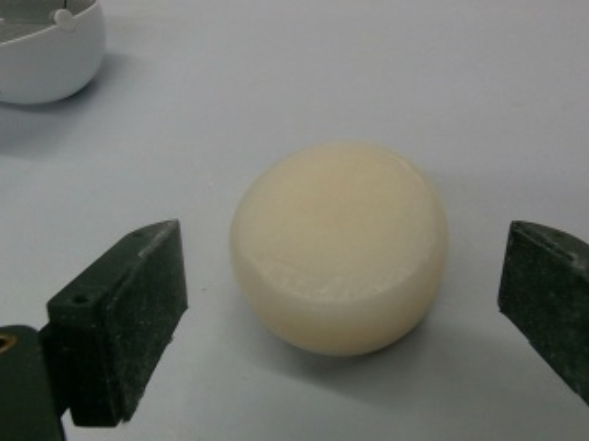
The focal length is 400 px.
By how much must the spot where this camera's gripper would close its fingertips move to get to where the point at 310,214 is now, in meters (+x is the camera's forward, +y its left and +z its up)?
(0.005, 0.009, 0.008)

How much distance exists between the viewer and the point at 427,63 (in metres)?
0.193

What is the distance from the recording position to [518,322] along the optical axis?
8.8 cm

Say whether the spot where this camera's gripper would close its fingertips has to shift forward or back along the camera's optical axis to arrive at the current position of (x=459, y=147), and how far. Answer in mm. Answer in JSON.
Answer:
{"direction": "forward", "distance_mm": 50}

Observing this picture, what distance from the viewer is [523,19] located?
195mm

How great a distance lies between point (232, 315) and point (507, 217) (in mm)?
104

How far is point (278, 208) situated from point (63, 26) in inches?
6.77

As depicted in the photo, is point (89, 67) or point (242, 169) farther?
point (89, 67)

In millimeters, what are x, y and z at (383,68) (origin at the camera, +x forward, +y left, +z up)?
(199, -45, 76)

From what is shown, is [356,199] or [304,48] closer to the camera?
[356,199]

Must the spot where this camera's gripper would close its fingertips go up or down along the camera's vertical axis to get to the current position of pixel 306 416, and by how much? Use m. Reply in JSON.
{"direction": "down", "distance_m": 0.053}

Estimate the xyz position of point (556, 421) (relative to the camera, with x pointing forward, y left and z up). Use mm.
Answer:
(105, -71, -55)

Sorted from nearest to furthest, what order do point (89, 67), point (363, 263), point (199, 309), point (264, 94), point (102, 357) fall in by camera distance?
point (102, 357) → point (363, 263) → point (199, 309) → point (264, 94) → point (89, 67)

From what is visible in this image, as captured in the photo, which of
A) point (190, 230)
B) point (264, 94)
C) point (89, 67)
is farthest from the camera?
point (89, 67)

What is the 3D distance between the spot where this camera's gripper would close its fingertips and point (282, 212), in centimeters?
2.0

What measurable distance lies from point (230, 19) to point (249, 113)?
3.82 inches

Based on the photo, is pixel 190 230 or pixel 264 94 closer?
pixel 190 230

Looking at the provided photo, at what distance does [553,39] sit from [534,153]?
73mm

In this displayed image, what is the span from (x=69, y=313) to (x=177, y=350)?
84mm

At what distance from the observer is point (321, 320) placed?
104mm

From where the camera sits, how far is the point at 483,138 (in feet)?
0.529

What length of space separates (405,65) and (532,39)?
0.061 metres

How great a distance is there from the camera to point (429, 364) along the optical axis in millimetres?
120

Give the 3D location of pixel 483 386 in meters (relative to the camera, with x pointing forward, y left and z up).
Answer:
(0.113, -0.055, -0.048)

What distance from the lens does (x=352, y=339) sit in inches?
4.16

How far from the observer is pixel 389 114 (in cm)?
18.1

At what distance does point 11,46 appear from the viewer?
20.1cm
